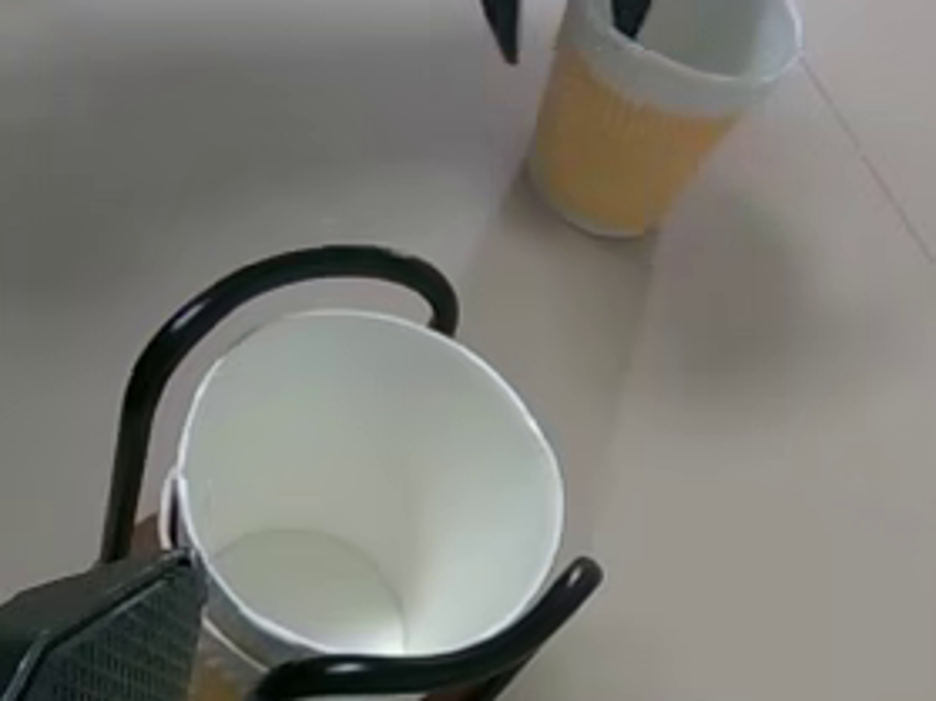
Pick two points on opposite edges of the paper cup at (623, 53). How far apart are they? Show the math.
True span ≈ 6.1 cm
Edge pixels: (567, 4), (719, 136)
Apparent span = √((719 − 567)² + (136 − 4)²) = 201 px
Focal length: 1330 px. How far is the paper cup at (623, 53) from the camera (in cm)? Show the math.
Distance = focal length × true span ÷ apparent span = 1330 × 6.1 ÷ 201 = 40.4 cm
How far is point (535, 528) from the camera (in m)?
0.265
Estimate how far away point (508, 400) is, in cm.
26.8
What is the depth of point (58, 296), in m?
0.373
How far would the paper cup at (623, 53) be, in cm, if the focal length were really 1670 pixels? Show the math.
Distance = focal length × true span ÷ apparent span = 1670 × 6.1 ÷ 201 = 50.7 cm
